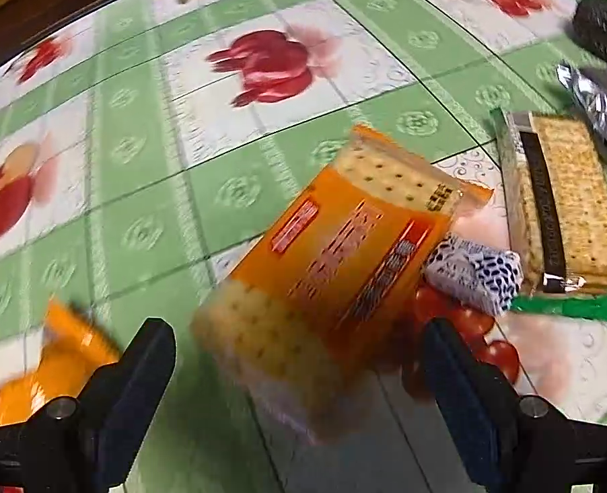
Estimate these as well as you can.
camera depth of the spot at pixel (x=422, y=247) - 14.3cm
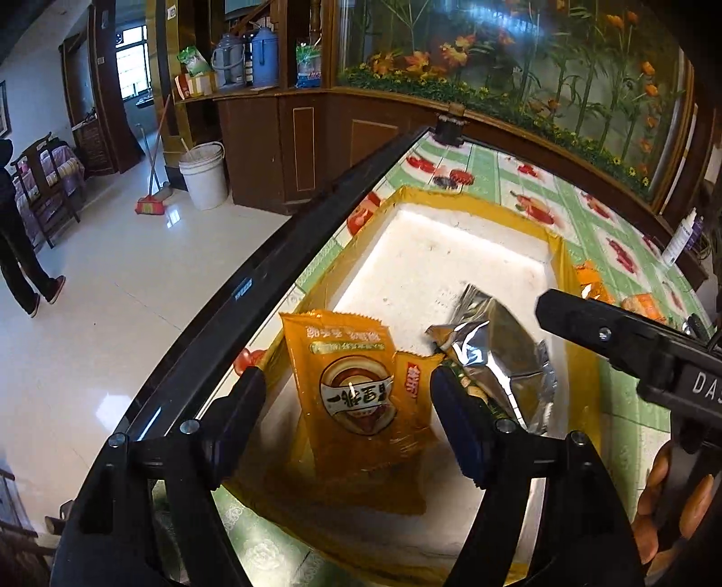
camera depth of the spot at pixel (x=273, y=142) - 122.0cm
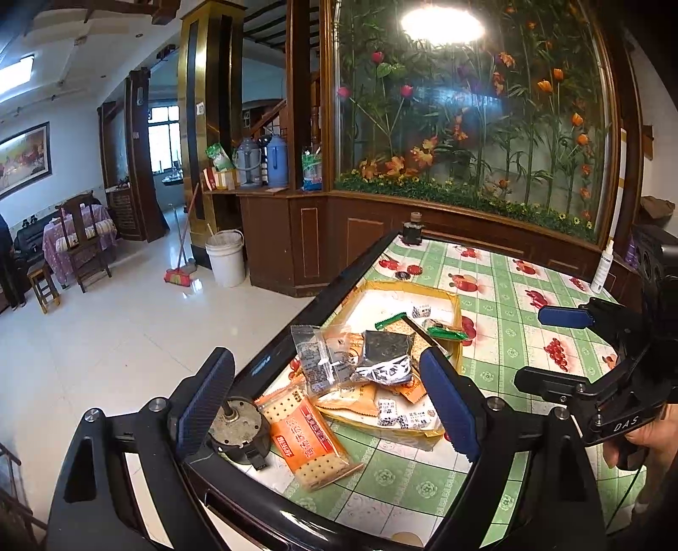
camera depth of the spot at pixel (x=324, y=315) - 45.2cm
